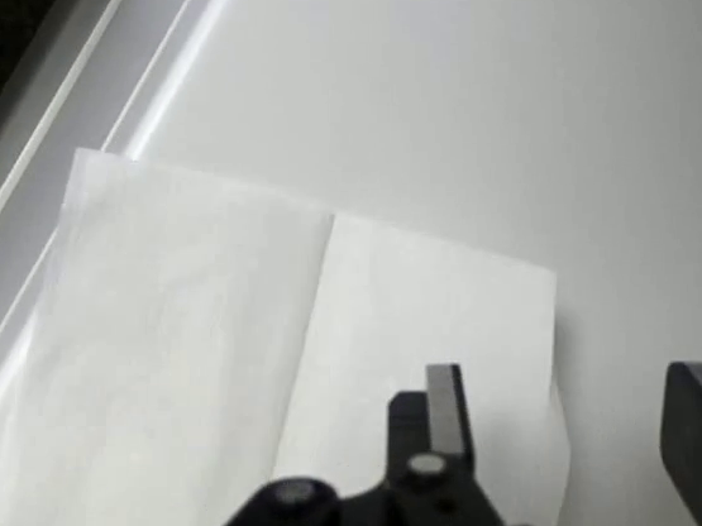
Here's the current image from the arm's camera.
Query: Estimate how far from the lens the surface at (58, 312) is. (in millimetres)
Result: It's about 225 mm away.
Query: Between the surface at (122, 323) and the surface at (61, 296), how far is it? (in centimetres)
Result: About 1.7 cm.
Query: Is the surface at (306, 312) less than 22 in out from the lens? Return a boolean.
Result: true
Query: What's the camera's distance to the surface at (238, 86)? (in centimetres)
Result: The depth is 23.6 cm.
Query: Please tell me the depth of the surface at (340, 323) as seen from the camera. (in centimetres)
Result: It's about 25.9 cm away.
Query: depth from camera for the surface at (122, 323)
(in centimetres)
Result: It's 23.2 cm away.
